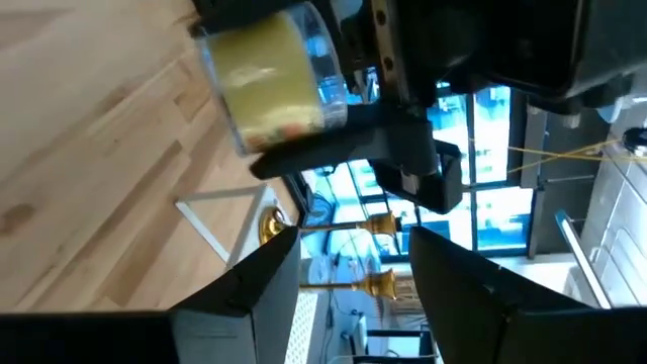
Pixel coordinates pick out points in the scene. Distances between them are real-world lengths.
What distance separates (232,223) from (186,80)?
0.263m

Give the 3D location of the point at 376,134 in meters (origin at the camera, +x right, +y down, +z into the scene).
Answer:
(0.021, -0.021, 0.146)

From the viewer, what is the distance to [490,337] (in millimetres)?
63

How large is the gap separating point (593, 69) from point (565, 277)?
596.1 centimetres

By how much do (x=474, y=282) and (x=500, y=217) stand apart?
5.510 m

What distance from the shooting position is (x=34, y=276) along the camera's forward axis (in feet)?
1.005

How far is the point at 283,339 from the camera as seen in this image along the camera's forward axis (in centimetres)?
8.2

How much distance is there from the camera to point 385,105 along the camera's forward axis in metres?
0.166

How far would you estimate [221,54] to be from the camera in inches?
4.32

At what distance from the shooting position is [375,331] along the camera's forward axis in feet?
13.653

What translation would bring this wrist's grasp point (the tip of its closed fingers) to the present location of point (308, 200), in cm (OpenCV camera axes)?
(-7.0, 3.3, 82.8)

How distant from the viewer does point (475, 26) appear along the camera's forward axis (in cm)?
13.8

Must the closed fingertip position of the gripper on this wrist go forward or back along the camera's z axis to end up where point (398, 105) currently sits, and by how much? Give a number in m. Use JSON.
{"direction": "forward", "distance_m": 0.054}

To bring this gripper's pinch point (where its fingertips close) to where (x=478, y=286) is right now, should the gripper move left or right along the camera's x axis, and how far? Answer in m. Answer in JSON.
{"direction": "right", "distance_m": 0.020}

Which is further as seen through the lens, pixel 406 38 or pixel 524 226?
pixel 524 226

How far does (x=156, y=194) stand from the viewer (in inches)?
17.85

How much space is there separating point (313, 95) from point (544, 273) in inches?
235.22

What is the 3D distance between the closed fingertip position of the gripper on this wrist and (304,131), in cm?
4.9

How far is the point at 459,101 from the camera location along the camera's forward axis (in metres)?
4.101

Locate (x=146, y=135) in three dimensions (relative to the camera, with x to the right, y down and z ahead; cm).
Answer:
(-25.3, -6.4, 44.9)

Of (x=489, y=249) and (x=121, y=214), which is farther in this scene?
(x=489, y=249)

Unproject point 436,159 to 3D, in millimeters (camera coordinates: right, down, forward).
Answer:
(51, -11, 157)

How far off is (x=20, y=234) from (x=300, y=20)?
0.348m

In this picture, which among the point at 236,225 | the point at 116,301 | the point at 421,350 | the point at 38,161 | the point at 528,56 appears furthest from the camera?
the point at 421,350

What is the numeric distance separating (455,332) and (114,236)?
42.2 cm

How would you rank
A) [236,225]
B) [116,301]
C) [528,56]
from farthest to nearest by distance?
[236,225], [116,301], [528,56]

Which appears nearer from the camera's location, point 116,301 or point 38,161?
point 38,161
